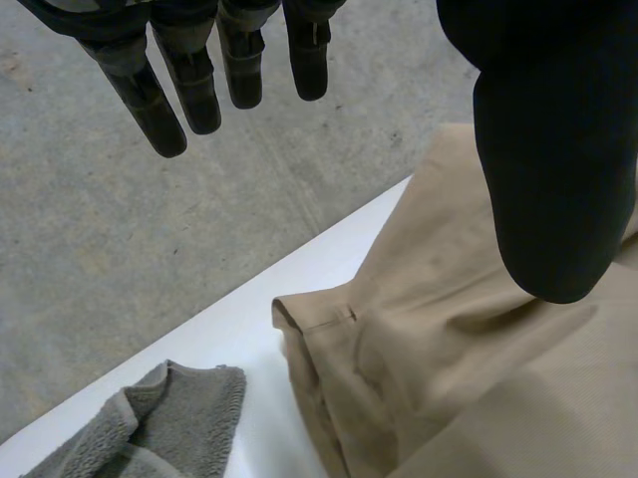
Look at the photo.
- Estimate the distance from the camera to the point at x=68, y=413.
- 507 mm
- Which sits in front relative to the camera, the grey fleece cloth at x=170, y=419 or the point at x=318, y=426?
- the point at x=318, y=426
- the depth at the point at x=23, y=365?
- 532 mm
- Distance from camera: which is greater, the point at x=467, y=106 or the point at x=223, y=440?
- the point at x=467, y=106
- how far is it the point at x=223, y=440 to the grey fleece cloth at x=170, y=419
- 57 mm
